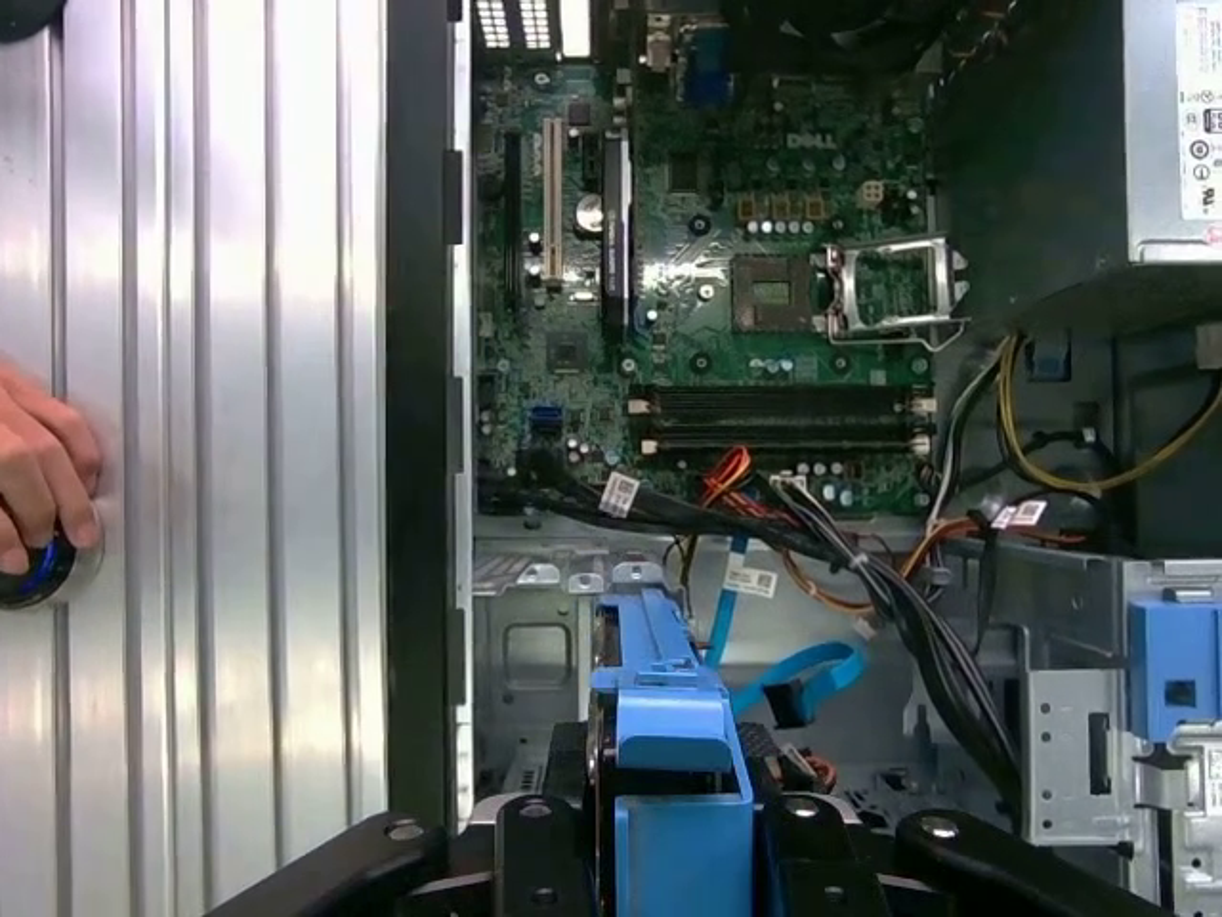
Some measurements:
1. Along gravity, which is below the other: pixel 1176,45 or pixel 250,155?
Pixel 250,155
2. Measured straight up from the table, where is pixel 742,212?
1.6 cm
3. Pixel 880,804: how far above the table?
3.0 cm
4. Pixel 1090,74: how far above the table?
13.3 cm
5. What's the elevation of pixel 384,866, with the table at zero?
31.9 cm
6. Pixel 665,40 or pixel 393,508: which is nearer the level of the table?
Pixel 665,40
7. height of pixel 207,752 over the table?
0.0 cm
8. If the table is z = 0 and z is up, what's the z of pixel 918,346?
1.5 cm
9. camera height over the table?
41.7 cm
